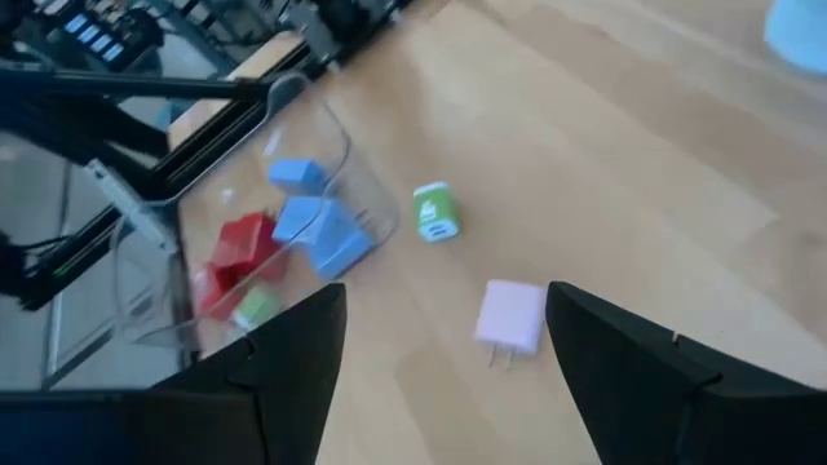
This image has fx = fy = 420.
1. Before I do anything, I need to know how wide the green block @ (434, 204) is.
1.3 inches.
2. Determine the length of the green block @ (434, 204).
1.9 inches.
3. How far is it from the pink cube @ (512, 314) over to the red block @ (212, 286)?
11.8 inches.
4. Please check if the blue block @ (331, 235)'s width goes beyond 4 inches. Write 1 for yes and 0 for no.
0
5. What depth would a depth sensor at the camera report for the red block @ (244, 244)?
16.8 inches.
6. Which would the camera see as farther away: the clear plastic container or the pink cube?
The clear plastic container.
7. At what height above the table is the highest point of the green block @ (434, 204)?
1.3 inches.
